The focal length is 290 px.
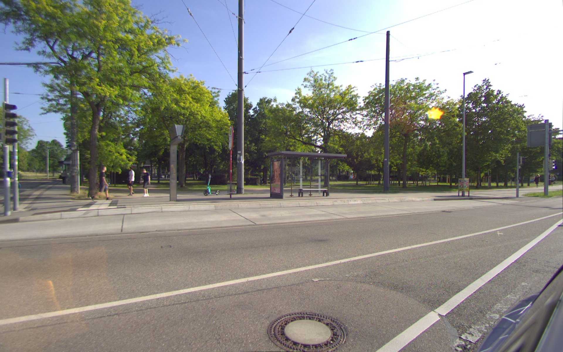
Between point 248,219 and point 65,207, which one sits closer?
point 248,219

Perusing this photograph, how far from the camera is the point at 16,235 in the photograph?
6962 mm

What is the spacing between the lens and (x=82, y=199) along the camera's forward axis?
15994mm

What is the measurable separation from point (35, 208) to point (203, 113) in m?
16.5

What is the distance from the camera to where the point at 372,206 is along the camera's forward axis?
13706 mm

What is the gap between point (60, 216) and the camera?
929cm

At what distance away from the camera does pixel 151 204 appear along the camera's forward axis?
38.2ft

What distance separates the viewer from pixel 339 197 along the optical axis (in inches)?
637

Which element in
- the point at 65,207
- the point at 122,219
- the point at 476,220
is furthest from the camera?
the point at 65,207

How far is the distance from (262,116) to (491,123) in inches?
1196

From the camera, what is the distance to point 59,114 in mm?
22982

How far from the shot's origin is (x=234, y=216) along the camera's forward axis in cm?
1014

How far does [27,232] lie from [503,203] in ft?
70.9

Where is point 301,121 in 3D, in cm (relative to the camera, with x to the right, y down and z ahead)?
(225, -478, 2794)

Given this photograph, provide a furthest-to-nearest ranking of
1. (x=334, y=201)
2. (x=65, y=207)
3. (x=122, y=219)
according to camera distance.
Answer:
(x=334, y=201) > (x=65, y=207) > (x=122, y=219)

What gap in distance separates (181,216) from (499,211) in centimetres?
1332

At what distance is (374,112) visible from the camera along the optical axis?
3730cm

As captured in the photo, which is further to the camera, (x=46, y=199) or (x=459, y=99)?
(x=459, y=99)

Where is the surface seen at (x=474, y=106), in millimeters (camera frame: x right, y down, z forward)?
(22672, -7398, 33564)

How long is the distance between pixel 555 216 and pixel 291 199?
34.9 feet

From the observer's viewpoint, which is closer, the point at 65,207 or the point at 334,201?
the point at 65,207

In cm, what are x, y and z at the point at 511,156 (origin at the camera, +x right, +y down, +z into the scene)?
(2896, -187, 3599)

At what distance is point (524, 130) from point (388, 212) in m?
30.8
